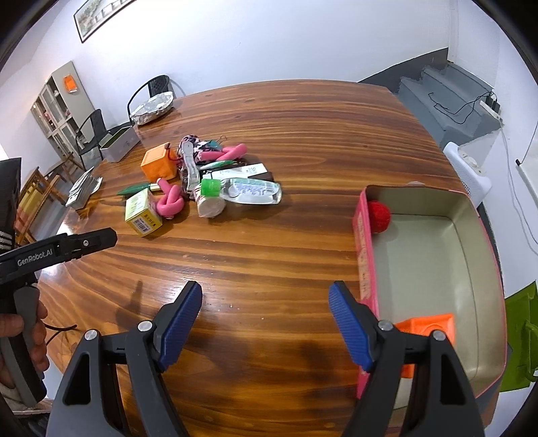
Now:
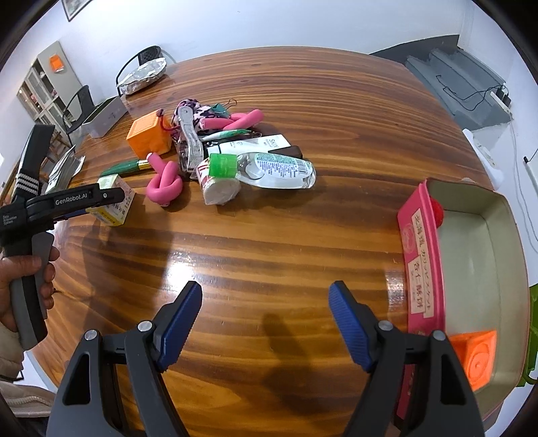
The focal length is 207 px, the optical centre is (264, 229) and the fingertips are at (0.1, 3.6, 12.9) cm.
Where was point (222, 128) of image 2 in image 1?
[215, 159]
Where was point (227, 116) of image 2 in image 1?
[219, 150]
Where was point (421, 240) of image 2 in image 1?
[362, 237]
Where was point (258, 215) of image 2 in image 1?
[238, 225]
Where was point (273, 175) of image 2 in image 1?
[247, 194]
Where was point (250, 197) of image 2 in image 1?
[234, 211]
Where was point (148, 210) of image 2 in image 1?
[157, 222]
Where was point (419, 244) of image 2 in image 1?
[361, 241]
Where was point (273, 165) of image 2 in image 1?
[246, 186]
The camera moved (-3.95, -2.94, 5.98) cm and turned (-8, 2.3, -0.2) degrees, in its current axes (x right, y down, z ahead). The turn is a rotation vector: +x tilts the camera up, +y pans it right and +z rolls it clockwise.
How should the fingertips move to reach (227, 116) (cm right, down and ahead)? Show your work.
Same point in image 1: (219, 150)
Lens distortion: large, but it mostly cancels out here
Corrected for the turn = (219, 150) rotated by (8, -2.3, 0.2) degrees = (207, 114)
Parallax in x = 207 - 227 = -20 px
Pixels from centre = 207 - 264 = -57 px
Depth = (focal length × move right - pixels from centre × move ahead) / parallax = (207 × (-3.95) - (-57) × 5.98) / (-20) = (-817.65 - (-340.86)) / (-20) = -476.79 / (-20) = 23.8 cm
Right of the camera ≈ -4.9 cm
Down from the camera ≈ -14.7 cm
From the fingertips = (right, down, depth) - fingertips = (-4.9, -14.7, 23.8) - (0.1, 3.6, 12.9) = (-5.0, -18.3, 10.9) cm
Between the fingers? no
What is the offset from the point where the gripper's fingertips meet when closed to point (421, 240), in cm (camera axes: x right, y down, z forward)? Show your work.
Same point in image 1: (362, 237)
Lens distortion: too large to triangulate
Estimated depth ≈ 13.6 cm
Right of the camera ≈ 13.1 cm
Down from the camera ≈ 0.9 cm
From the fingertips = (right, down, depth) - fingertips = (13.1, 0.9, 13.6) - (0.1, 3.6, 12.9) = (13.0, -2.7, 0.7) cm
Between the fingers? no
